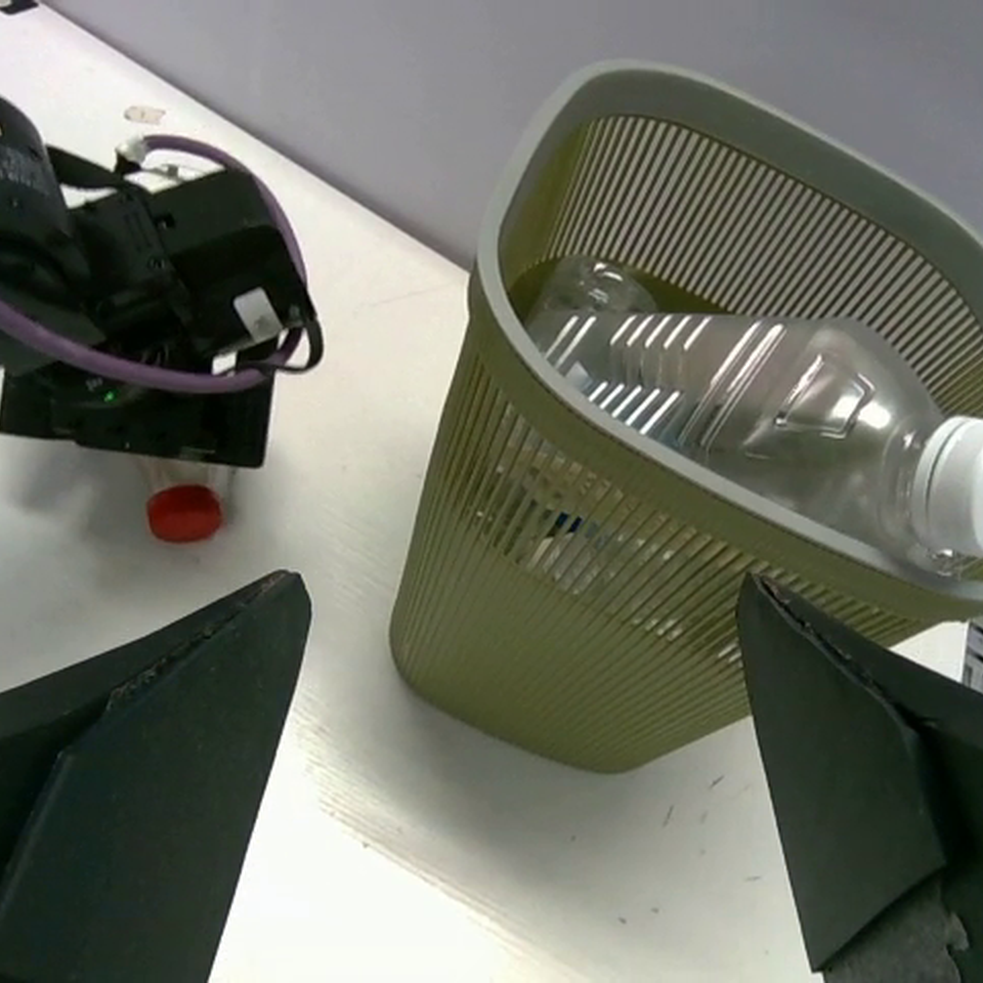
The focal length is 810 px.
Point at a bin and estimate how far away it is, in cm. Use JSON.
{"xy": [580, 558], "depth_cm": 30.5}
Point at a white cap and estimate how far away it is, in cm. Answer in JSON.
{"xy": [975, 482], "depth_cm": 22.6}
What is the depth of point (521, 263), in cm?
38.3
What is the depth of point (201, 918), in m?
0.11
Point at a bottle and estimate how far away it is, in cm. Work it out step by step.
Pixel: (189, 490)
Edge pixels: (147, 498), (224, 507)
Apparent size = √((224 - 147)² + (507 - 498)²) = 78 px
Real size ≈ 4.3 cm
Distance from the camera = focal length × real size / apparent size = 810 × 4.3 / 78 = 44.7 cm
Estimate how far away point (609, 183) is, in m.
0.41
